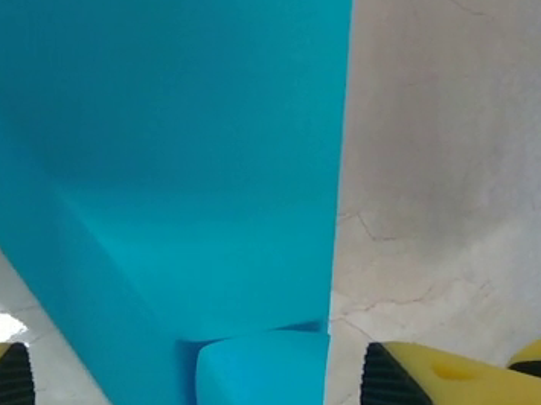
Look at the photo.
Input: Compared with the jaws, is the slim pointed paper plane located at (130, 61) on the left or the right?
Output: left
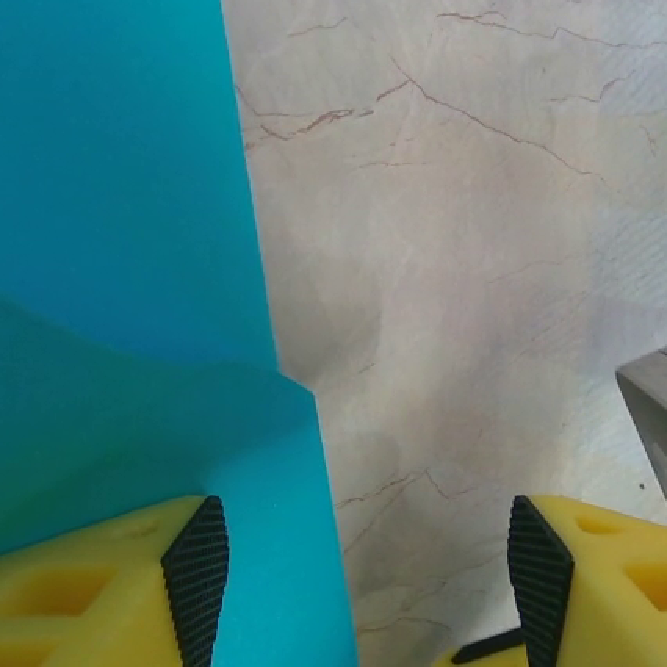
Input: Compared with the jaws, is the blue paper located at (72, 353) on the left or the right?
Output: left
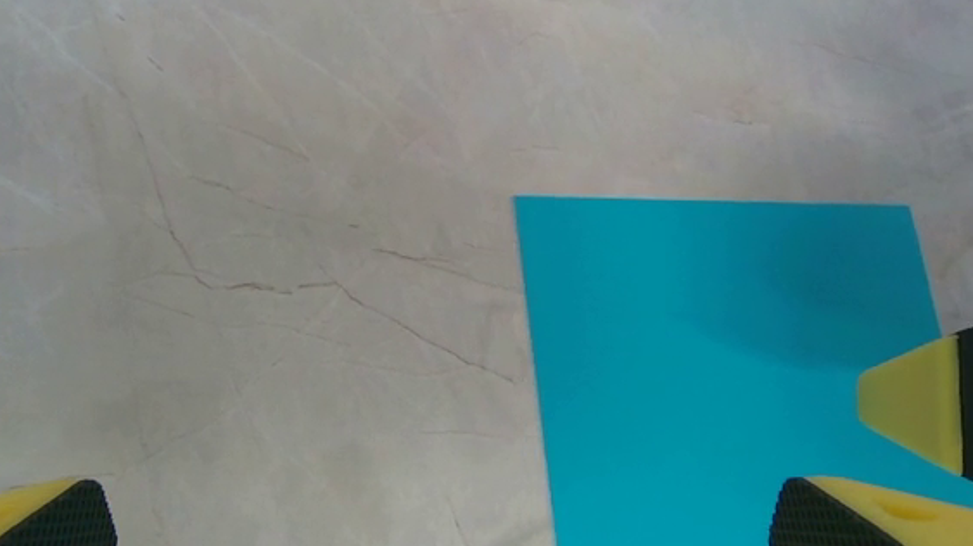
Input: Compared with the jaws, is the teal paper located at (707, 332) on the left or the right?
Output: right
